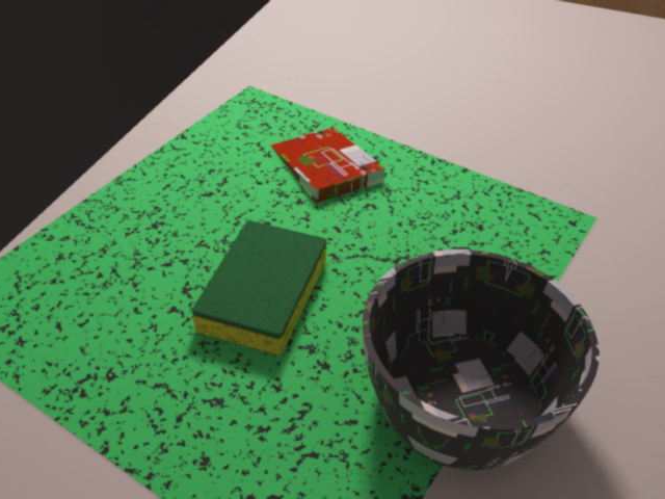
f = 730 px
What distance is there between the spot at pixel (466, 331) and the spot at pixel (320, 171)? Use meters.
0.228
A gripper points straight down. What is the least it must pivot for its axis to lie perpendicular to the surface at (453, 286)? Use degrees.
78
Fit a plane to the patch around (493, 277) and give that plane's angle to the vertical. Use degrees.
9
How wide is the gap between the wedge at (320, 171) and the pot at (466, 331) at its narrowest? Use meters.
0.174
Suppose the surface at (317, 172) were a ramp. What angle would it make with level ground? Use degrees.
9
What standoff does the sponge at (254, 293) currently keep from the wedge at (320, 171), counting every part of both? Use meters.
0.069
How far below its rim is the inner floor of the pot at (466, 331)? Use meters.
0.072
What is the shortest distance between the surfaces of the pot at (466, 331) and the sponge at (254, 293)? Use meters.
0.068
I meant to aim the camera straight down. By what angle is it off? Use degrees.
47
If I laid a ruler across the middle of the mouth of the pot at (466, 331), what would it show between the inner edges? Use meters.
0.142
